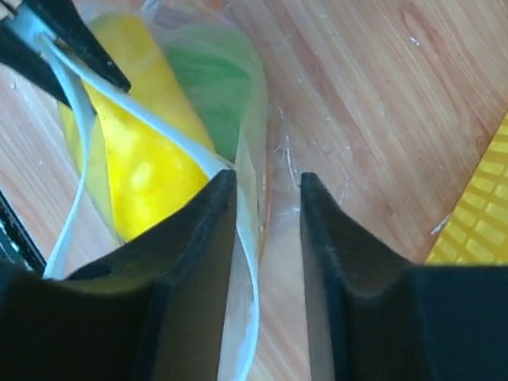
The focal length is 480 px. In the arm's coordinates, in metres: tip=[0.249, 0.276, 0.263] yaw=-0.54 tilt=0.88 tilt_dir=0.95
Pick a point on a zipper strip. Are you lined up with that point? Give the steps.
Zipper strip: at (145, 118)
Going straight down, the gripper lands at: (252, 146)
Offset right in the image ≈ -0.044 m
Offset up in the image ≈ 0.020 m
Image right, in the arm's axes = (cos(yaw), sin(yaw)) = (cos(-0.54), sin(-0.54)) = (0.858, -0.514)
Image up, in the arm's axes = (-sin(yaw), cos(yaw)) = (0.514, 0.858)
Move = offset right × image right + offset up × image up = -0.044 × (0.858, -0.514) + 0.020 × (0.514, 0.858) = (-0.027, 0.040) m
New position = tip + move = (0.249, 0.276) + (-0.027, 0.040) = (0.222, 0.316) m
Distance to move = √((-0.027)² + 0.040²) = 0.048 m
Lined up (within 0.02 m)? 0.048 ≥ 0.02, so no
